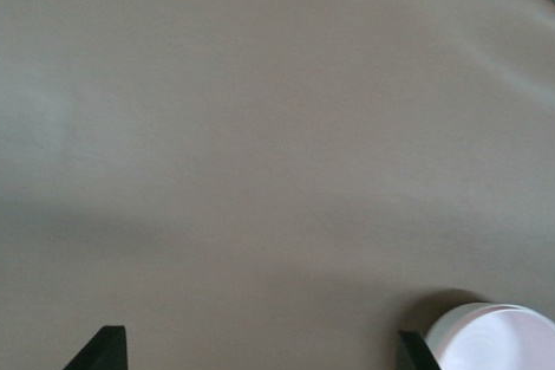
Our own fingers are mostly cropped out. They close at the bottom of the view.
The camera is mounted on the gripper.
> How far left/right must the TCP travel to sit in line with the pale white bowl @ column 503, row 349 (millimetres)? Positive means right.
195
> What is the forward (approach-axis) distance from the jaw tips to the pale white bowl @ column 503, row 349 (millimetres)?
222
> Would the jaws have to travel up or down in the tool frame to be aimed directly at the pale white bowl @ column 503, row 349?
down
